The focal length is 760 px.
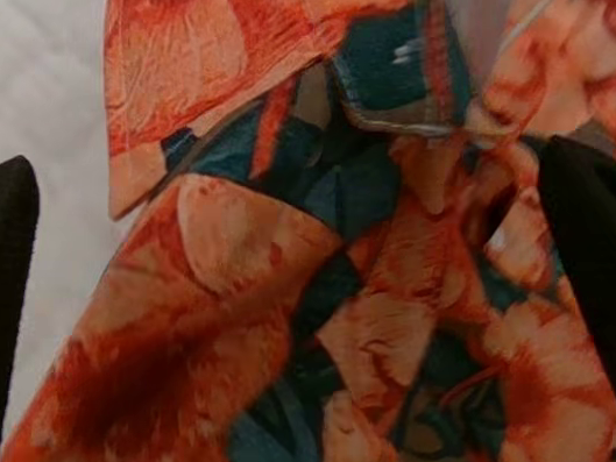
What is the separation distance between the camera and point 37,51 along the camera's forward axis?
473 mm

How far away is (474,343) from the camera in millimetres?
422

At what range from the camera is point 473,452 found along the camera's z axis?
414 millimetres

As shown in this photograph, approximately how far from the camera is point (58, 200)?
1.471 ft

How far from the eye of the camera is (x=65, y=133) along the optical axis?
46.1cm

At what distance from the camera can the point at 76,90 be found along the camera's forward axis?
470mm

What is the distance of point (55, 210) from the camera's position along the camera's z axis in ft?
1.46

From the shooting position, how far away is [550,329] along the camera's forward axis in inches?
16.70
